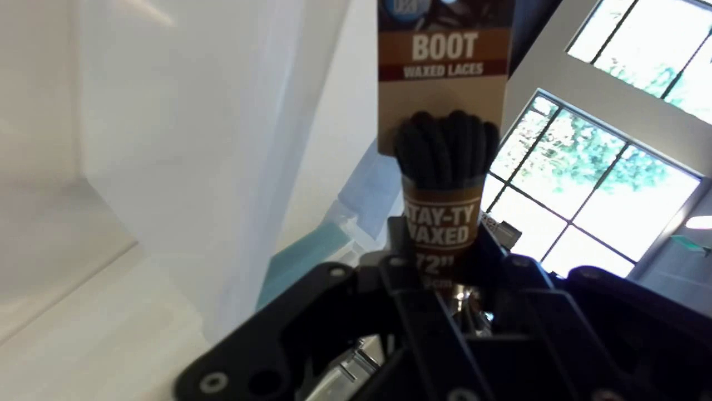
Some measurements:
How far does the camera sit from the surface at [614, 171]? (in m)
~3.888 m
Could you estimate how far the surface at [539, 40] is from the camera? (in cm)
~410.5 cm
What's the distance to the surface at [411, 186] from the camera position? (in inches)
~5.1 in
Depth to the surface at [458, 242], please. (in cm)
~13.5 cm
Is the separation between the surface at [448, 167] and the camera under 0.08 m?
No
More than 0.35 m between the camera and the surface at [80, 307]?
No
